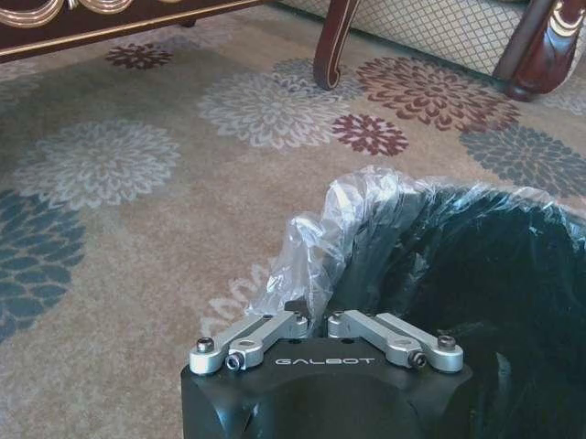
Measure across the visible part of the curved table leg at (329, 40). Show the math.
Actual size ≈ 7.6 cm
Opposite edges: (320, 38), (344, 45)
Size in pixels = √((344 - 320)² + (45 - 38)²) = 25 px
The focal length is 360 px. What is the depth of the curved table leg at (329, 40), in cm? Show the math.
Depth = focal length × actual size / size in pixels = 360 × 7.6 / 25 = 109.4 cm
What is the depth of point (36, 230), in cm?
65.1
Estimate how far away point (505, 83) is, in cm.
132.3
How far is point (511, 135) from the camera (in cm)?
111.2
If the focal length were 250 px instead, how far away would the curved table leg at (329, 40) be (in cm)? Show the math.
Depth = focal length × actual size / size in pixels = 250 × 7.6 / 25 = 76.0 cm
